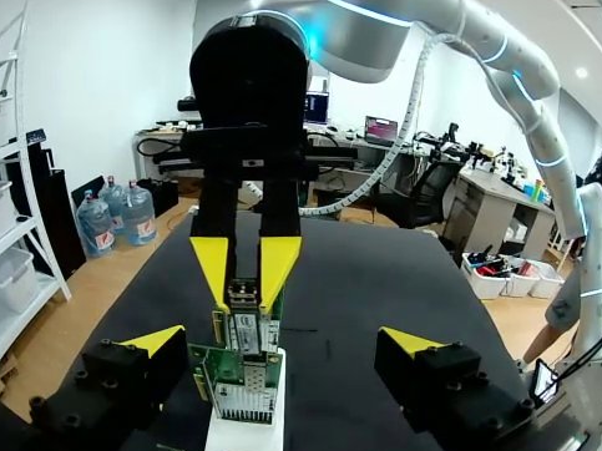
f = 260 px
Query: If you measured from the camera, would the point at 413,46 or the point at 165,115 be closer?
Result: the point at 413,46
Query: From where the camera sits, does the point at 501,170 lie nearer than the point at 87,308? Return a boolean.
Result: false
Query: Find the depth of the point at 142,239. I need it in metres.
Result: 1.76 m
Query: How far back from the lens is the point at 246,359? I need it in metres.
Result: 0.15 m
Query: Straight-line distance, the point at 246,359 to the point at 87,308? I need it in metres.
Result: 1.59 m
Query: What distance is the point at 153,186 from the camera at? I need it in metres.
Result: 2.34 m
